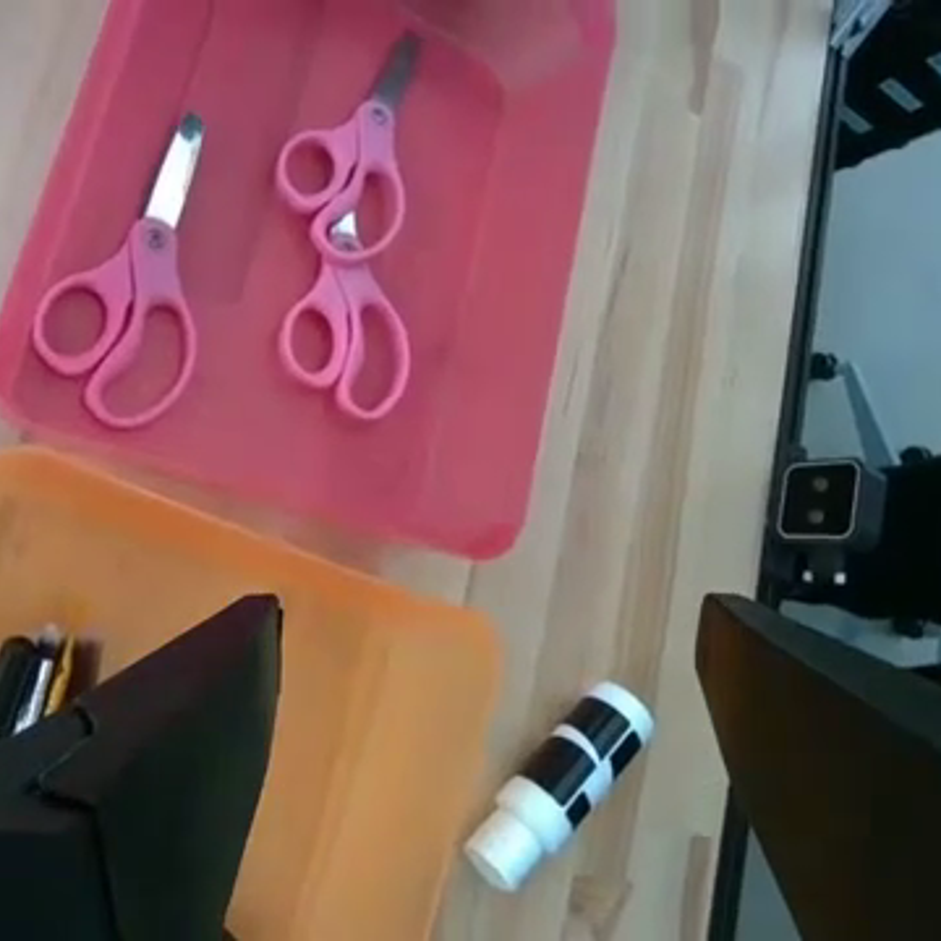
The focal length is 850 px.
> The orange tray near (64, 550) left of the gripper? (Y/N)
Y
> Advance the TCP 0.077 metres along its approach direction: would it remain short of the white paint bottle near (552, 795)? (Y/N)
Y
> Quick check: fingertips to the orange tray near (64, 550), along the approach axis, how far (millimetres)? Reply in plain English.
The fingertips would come level with the orange tray near (64, 550) after a forward move of 170 millimetres.
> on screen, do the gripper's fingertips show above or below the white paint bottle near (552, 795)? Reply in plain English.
In the picture, the gripper's fingertips are above the white paint bottle near (552, 795).
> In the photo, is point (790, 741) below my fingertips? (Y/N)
Y.
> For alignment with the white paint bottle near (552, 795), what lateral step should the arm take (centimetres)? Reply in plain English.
Lining my fingers up with the white paint bottle near (552, 795) takes a sideways move of 4.6 centimetres to the right.
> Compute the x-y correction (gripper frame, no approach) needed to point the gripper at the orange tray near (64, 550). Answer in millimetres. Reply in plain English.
The alignment correction needed for the orange tray near (64, 550) in the tool frame is 133 millimetres to the left and 68 millimetres down.
